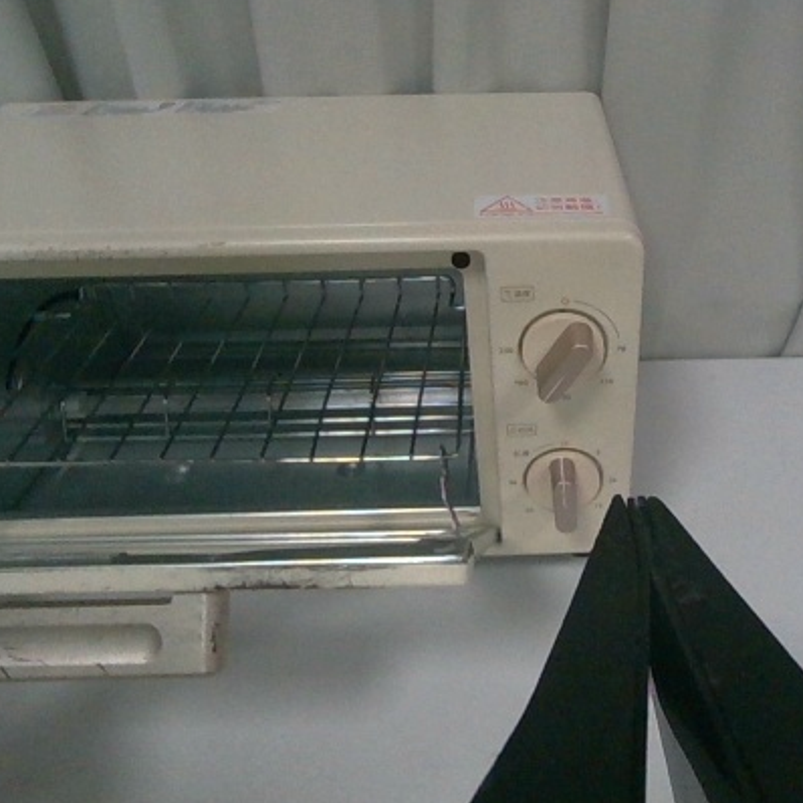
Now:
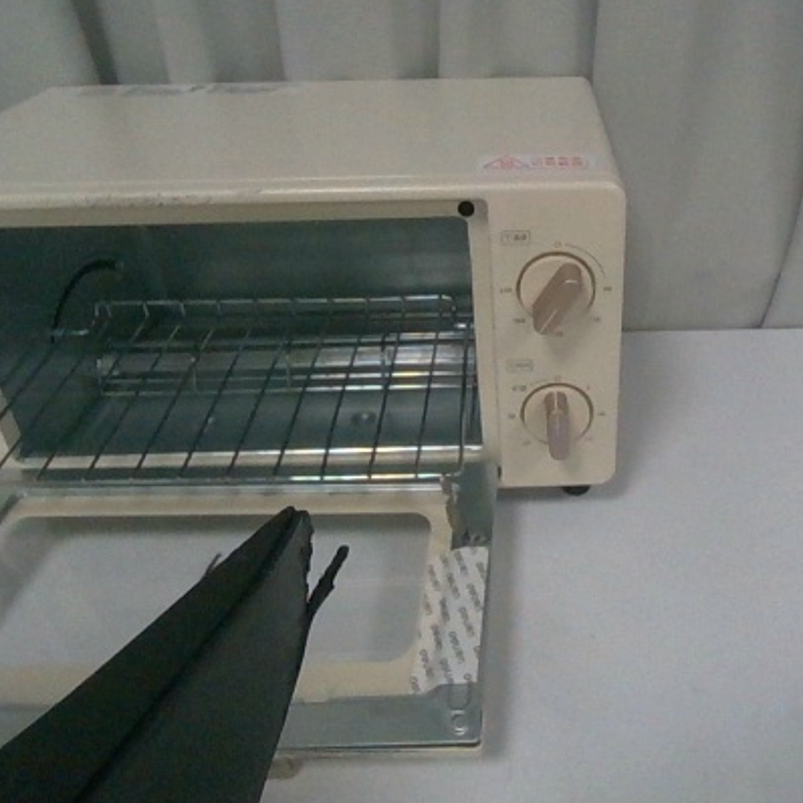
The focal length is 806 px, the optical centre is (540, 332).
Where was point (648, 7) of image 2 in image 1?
[665, 16]
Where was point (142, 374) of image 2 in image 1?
[110, 416]
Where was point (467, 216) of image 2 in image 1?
[461, 268]
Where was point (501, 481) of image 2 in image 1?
[501, 547]
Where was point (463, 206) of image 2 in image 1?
[457, 257]
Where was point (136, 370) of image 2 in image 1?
[102, 412]
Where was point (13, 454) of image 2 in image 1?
out of view
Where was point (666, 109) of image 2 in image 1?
[683, 127]
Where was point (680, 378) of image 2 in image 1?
[695, 415]
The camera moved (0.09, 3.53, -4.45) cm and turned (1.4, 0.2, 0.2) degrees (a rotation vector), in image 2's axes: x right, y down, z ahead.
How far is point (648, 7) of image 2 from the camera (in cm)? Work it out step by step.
Match in image 1: (665, 16)
Lens distortion: small
With the camera's turn undone = (665, 16) rotated by (-1.4, -0.2, -0.2) degrees = (660, 38)
Shift in y = 38 - 7 = 31 px
Pixels from centre = 38 - 332 = -294 px
Depth = (focal length · move down - pixels from centre · move ahead) / shift = (806 · 3.53 - (-294) · (-4.45)) / 31 = (2845.18 - 1308.3) / 31 = 1536.88 / 31 = 49.6 cm
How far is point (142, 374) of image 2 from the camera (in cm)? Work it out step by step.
Match in image 1: (110, 416)
Lens distortion: small
With the camera's turn undone = (110, 416) rotated by (-1.4, -0.2, -0.2) degrees = (105, 438)
Shift in y = 438 - 374 = 64 px
Pixels from centre = 438 - 332 = 106 px
Depth = (focal length · move down - pixels from centre · move ahead) / shift = (806 · 3.53 - 106 · (-4.45)) / 64 = (2845.18 - (-471.7)) / 64 = 3316.88 / 64 = 51.8 cm
